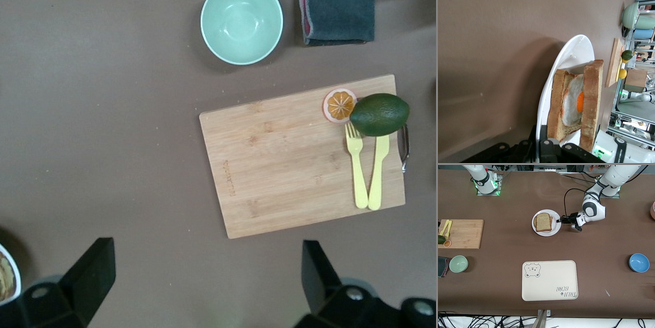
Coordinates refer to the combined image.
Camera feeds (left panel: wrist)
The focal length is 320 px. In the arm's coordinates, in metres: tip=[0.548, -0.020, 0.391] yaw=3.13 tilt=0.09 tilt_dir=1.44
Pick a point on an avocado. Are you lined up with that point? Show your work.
Avocado: at (379, 114)
Spot straight below the gripper: (225, 120)
Gap right in the image ≈ 0.233 m
Gap up in the image ≈ 0.018 m
Image right, in the arm's axes = (cos(yaw), sin(yaw)) = (cos(3.13), sin(3.13)) = (-1.000, 0.012)
Image up, in the arm's axes = (-sin(yaw), cos(yaw)) = (-0.012, -1.000)
Move = gap right × image right + gap up × image up = 0.233 × (-1.000, 0.012) + 0.018 × (-0.012, -1.000) = (-0.233, -0.015) m
Goal = tip + move = (0.548, -0.020) + (-0.233, -0.015) = (0.315, -0.035) m
Length of the move = √((-0.233)² + (-0.015)²) = 0.233 m
Lined up (within 0.02 m)? 0.233 ≥ 0.02, so no
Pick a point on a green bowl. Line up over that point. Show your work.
Green bowl: at (241, 20)
Spot straight below the gripper: (225, 120)
Gap right in the image ≈ 0.027 m
Gap up in the image ≈ 0.160 m
Image right, in the arm's axes = (cos(yaw), sin(yaw)) = (cos(3.13), sin(3.13)) = (-1.000, 0.012)
Image up, in the arm's axes = (-sin(yaw), cos(yaw)) = (-0.012, -1.000)
Move = gap right × image right + gap up × image up = 0.027 × (-1.000, 0.012) + 0.160 × (-0.012, -1.000) = (-0.029, -0.160) m
Goal = tip + move = (0.548, -0.020) + (-0.029, -0.160) = (0.519, -0.180) m
Length of the move = √((-0.029)² + (-0.160)²) = 0.163 m
Lined up already (within 0.02 m)? 0.163 ≥ 0.02, so no
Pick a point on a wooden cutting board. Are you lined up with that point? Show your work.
Wooden cutting board: at (296, 159)
Spot straight below the gripper: (225, 120)
Gap right in the image ≈ 0.122 m
Gap up in the image ≈ -0.069 m
Image right, in the arm's axes = (cos(yaw), sin(yaw)) = (cos(3.13), sin(3.13)) = (-1.000, 0.012)
Image up, in the arm's axes = (-sin(yaw), cos(yaw)) = (-0.012, -1.000)
Move = gap right × image right + gap up × image up = 0.122 × (-1.000, 0.012) + (-0.069) × (-0.012, -1.000) = (-0.121, 0.070) m
Goal = tip + move = (0.548, -0.020) + (-0.121, 0.070) = (0.427, 0.050) m
Length of the move = √((-0.121)² + 0.070²) = 0.140 m
Lined up (within 0.02 m)? 0.140 ≥ 0.02, so no
